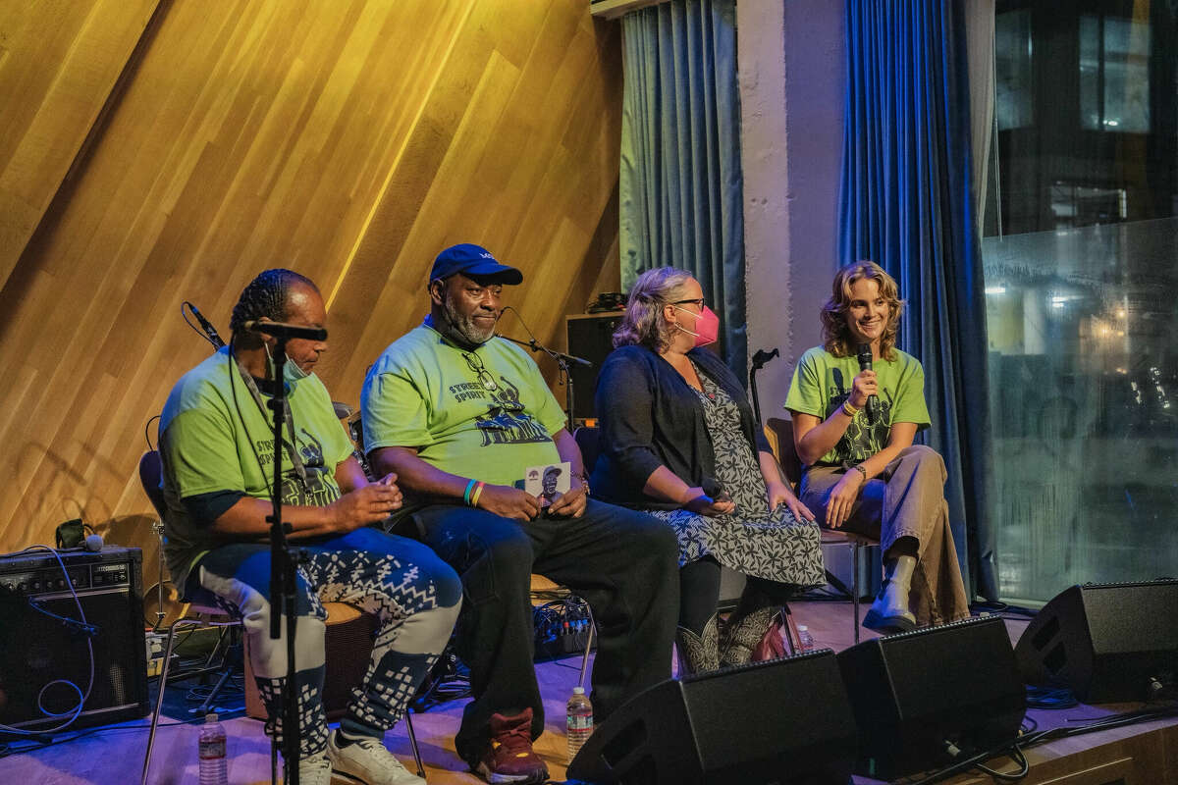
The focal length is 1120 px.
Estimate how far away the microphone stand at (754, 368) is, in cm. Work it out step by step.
Edge pixels: (775, 347), (757, 422)
Actual span across the view ≈ 34.4 cm
Apparent span = √((775 - 757)² + (422 - 347)²) = 77 px
Depth = focal length · actual span / apparent span = 1120 · 34.4 / 77 = 500.4 cm
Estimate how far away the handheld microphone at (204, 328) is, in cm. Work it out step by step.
Edge pixels: (183, 302), (221, 347)
Actual span across the view ≈ 16.8 cm
Apparent span = √((221 - 183)² + (347 - 302)²) = 59 px
Depth = focal length · actual span / apparent span = 1120 · 16.8 / 59 = 318.9 cm
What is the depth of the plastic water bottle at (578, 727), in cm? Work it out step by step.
Edge pixels: (573, 688), (573, 759)
Actual span across the view ≈ 18.1 cm
Apparent span = 759 - 688 = 71 px
Depth = focal length · actual span / apparent span = 1120 · 18.1 / 71 = 285.5 cm
